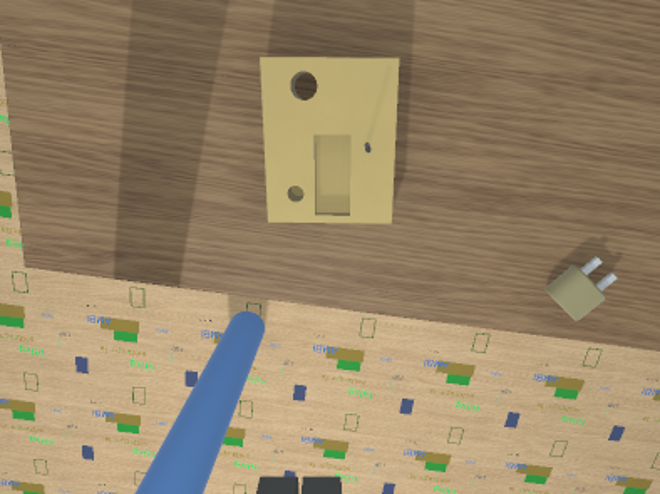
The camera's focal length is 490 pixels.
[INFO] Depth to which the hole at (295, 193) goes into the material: 2.6 cm
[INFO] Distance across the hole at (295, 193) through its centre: 1.3 cm
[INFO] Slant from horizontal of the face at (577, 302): 1°
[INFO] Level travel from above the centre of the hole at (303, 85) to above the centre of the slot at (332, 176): 7.1 cm
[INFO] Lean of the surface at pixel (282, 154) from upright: 90°
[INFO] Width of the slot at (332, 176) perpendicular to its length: 2.9 cm
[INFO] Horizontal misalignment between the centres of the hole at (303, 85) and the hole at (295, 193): 8.2 cm
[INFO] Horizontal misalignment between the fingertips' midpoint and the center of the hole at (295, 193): 4.1 cm
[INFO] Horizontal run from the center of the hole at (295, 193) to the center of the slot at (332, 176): 3.3 cm
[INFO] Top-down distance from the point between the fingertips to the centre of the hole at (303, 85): 10.7 cm
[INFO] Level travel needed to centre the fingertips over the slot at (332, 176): 3.7 cm
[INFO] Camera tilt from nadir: 17°
